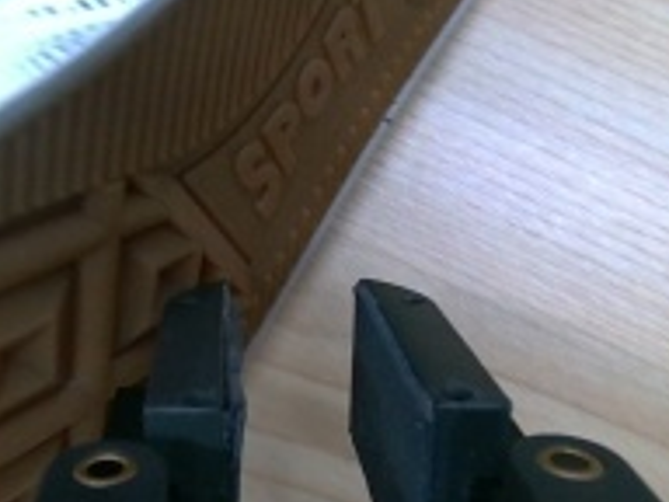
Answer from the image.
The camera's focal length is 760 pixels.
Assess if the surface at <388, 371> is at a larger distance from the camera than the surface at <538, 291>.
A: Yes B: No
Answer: B: No
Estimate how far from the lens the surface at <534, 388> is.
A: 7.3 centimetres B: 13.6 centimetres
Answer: B: 13.6 centimetres
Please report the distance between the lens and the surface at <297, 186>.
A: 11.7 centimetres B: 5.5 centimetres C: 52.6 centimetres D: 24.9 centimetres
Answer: A: 11.7 centimetres
